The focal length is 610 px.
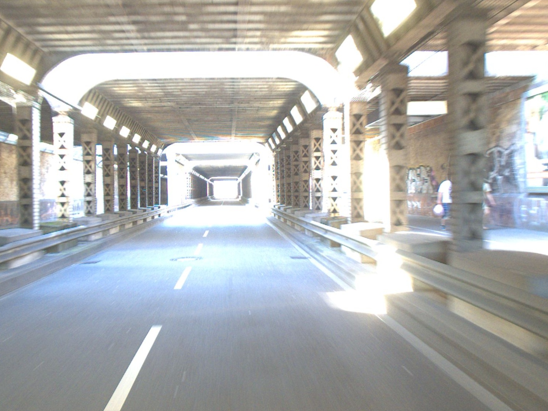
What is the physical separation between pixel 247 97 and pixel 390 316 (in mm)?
15121

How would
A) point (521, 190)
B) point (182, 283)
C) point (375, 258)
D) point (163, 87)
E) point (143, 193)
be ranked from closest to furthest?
point (521, 190) → point (182, 283) → point (375, 258) → point (163, 87) → point (143, 193)

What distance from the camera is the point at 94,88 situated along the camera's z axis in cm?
1890

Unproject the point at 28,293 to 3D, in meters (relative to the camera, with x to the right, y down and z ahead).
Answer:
(-4.12, 1.42, 10.17)

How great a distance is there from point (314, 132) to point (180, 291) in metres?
12.3

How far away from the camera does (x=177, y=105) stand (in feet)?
77.3

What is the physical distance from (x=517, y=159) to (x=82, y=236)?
12862 mm

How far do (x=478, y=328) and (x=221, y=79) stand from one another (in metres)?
13.3

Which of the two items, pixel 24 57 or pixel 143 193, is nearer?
pixel 24 57

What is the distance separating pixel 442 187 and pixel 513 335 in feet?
47.7

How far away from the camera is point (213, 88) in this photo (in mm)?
19843

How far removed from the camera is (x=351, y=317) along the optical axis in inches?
309

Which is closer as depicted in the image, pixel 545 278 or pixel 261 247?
pixel 545 278

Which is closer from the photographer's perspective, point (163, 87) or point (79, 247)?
point (79, 247)

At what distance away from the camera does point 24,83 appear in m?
13.0

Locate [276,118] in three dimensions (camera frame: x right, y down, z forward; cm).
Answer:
(10, -387, 2879)

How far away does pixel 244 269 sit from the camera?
12.7m

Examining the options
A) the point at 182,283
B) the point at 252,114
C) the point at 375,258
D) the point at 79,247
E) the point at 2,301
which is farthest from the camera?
the point at 252,114

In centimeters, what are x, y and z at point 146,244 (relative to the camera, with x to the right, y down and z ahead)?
(-404, 118, 1937)

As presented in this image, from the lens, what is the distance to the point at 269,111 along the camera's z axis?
26117mm

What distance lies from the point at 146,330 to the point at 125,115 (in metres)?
19.5

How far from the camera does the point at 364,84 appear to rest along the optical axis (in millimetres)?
14592

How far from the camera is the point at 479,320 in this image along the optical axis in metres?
6.55
